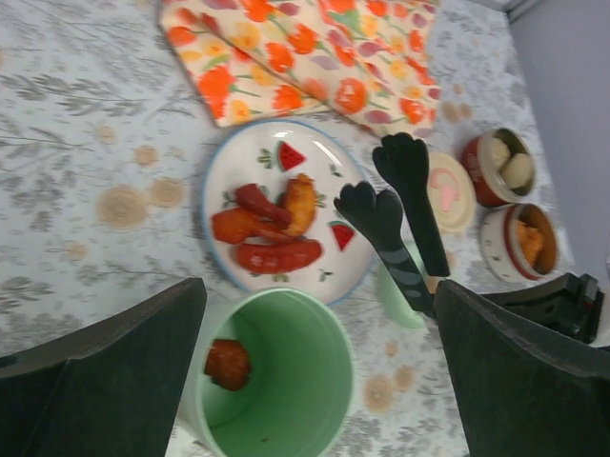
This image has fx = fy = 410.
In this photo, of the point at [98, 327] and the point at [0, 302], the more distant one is the point at [0, 302].
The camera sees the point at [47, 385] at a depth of 7 cm.
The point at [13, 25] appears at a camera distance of 36 cm.
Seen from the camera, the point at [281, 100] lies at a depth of 46 cm.
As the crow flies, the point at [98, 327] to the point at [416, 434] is 46 cm.
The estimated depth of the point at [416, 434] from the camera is 46 cm.
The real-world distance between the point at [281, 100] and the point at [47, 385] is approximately 43 cm.
